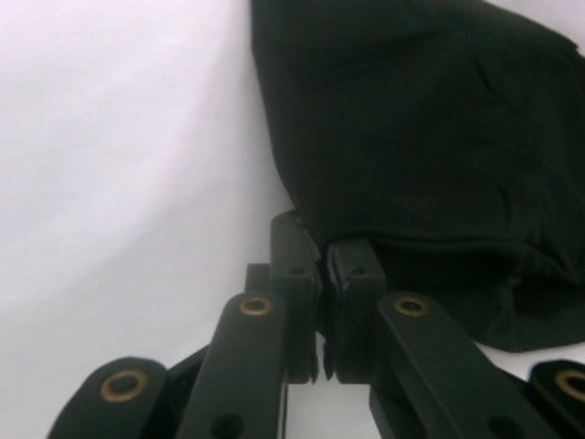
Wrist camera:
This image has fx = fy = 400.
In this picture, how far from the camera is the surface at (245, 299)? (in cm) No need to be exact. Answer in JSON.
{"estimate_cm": 8}
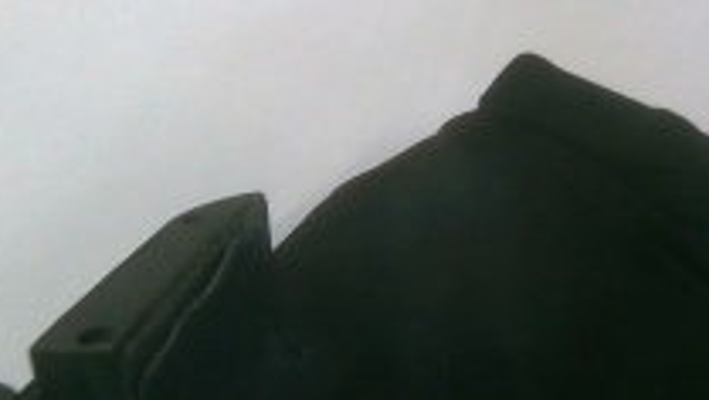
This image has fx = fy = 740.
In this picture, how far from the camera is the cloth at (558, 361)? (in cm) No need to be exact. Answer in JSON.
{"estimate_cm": 20}
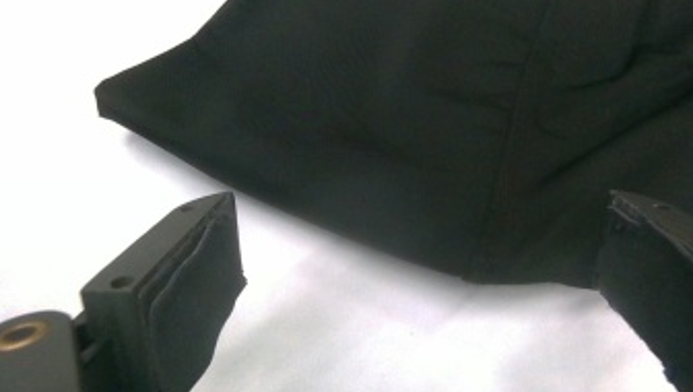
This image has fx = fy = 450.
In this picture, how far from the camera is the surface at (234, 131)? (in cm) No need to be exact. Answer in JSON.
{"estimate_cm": 14}
